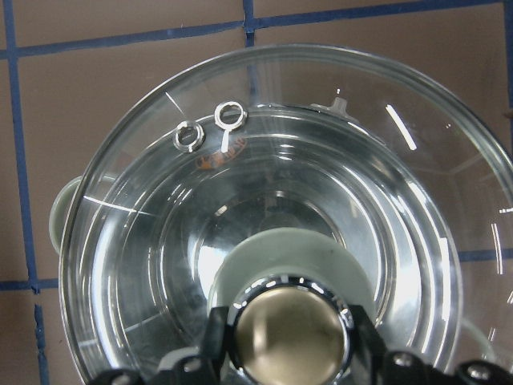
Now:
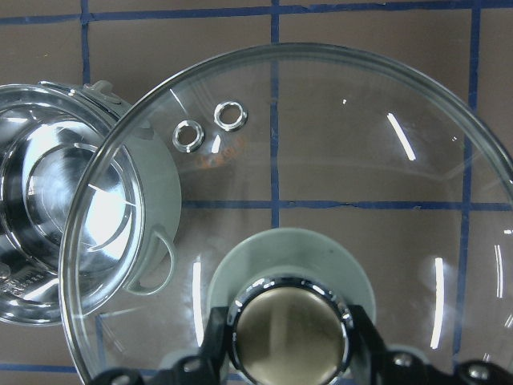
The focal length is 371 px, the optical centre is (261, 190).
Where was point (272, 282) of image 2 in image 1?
moved
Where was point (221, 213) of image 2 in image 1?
hidden
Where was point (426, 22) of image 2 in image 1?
out of view
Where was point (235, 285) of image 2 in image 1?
moved
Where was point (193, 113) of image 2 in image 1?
moved
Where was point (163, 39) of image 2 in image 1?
[358, 44]
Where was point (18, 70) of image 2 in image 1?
hidden
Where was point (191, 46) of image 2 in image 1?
[396, 50]
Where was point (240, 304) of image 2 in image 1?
moved
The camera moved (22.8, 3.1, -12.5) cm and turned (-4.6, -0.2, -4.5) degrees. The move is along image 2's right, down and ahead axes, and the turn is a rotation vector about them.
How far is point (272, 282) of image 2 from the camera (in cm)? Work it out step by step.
In image 1: it moved, so can't triangulate
Depth ≈ 13.6 cm
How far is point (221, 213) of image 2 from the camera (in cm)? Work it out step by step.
In image 1: hidden, so can't triangulate
Depth ≈ 48.0 cm
